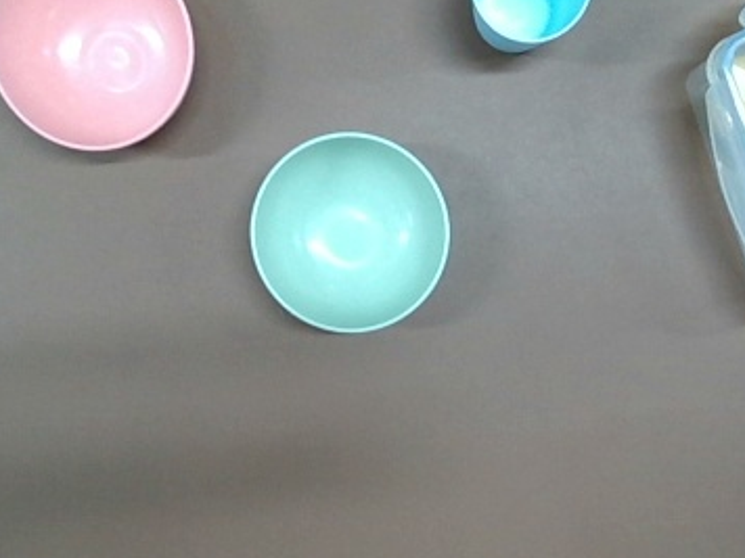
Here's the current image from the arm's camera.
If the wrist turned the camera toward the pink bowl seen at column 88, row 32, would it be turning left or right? left
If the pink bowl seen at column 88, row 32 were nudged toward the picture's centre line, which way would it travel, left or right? right
